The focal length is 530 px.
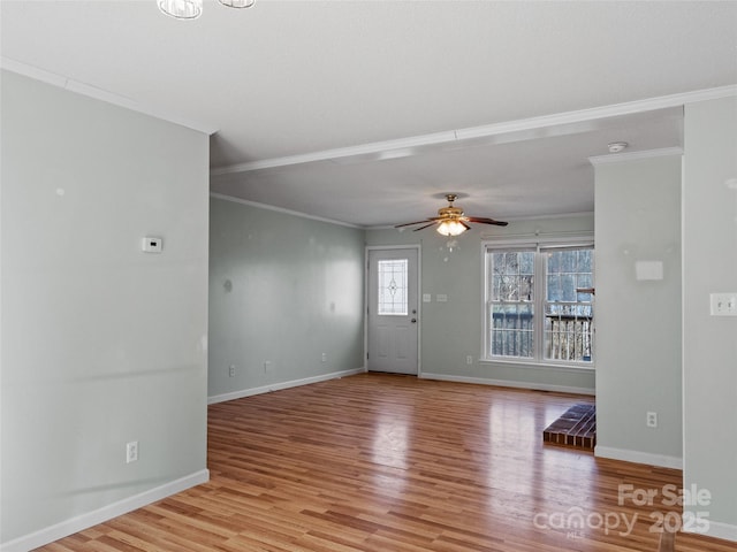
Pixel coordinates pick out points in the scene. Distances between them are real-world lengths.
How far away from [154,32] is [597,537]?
347cm

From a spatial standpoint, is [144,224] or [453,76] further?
[144,224]

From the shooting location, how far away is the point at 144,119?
3436 mm

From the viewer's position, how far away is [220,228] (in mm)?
6535

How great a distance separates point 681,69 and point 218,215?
5105mm

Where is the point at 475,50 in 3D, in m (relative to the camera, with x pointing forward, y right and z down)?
(2.57, 0.52, -1.10)

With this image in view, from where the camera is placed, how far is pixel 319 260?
27.3 feet

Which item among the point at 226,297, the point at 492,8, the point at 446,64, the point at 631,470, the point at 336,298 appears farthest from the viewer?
the point at 336,298

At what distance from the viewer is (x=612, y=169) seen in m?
4.47

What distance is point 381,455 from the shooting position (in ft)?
14.5

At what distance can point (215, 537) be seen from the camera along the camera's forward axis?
116 inches

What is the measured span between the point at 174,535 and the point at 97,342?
1.19m

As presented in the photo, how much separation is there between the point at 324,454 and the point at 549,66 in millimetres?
3373

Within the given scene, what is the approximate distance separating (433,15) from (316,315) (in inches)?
248

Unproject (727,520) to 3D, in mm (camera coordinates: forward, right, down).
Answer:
(2980, 2019, 1377)

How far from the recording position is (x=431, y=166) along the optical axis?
193 inches

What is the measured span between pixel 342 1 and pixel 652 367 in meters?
3.71

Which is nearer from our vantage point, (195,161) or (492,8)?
(492,8)

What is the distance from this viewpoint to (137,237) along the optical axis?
11.1 feet

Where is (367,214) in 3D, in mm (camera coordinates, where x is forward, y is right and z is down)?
(7895, -9, -918)

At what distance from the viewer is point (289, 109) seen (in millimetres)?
3410

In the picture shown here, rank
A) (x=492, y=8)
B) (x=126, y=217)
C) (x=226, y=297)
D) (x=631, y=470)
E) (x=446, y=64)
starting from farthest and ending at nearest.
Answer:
(x=226, y=297) → (x=631, y=470) → (x=126, y=217) → (x=446, y=64) → (x=492, y=8)

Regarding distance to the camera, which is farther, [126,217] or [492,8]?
[126,217]
